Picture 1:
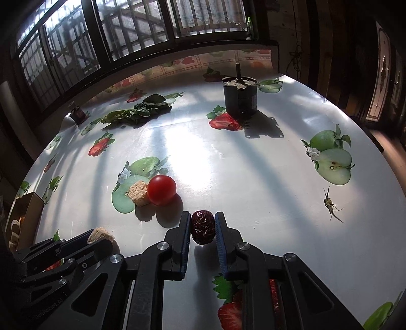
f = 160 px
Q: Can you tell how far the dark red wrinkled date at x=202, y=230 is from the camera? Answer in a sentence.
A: It's 0.112 m away.
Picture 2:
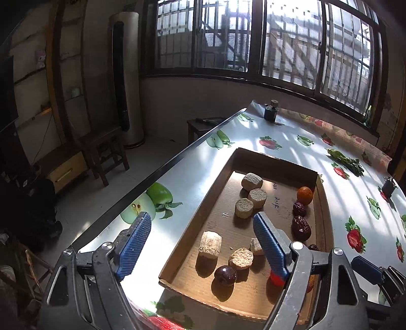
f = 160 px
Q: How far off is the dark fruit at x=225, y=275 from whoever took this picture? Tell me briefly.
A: Roughly 0.142 m from the viewpoint.
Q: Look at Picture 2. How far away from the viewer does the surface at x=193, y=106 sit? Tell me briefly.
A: 1.501 m, roughly.
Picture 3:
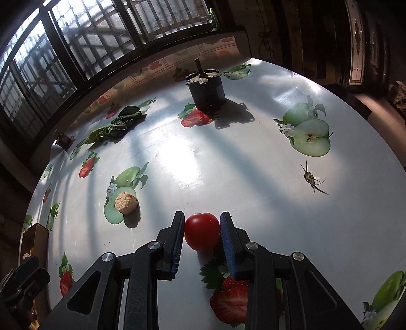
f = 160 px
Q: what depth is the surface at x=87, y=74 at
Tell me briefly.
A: 0.846 m or so.
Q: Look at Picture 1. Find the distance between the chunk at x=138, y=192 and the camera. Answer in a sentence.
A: Its depth is about 0.156 m.
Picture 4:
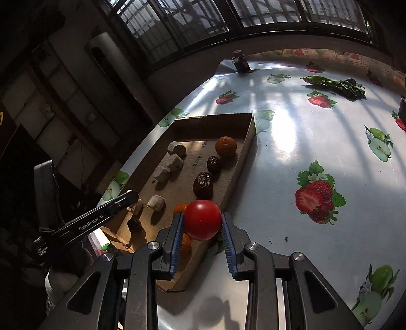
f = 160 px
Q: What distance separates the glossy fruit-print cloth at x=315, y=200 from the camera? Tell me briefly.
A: Looks like 0.155 m.
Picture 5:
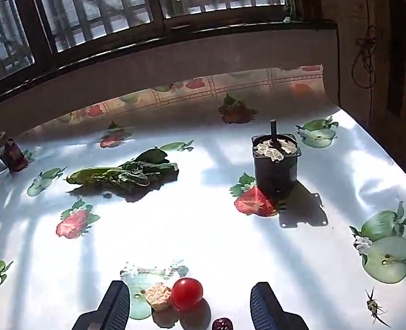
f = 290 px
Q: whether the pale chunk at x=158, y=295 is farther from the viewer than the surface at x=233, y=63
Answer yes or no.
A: no
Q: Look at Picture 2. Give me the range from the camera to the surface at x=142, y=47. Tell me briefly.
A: Around 1.347 m.
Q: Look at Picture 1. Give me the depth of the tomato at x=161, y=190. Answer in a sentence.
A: The camera is 0.145 m from the tomato at x=161, y=190.
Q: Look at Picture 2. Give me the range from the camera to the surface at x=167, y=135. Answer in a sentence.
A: I'd say 1.893 m.
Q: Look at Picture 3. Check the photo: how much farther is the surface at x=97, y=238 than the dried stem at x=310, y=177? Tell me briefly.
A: 0.036 m farther.
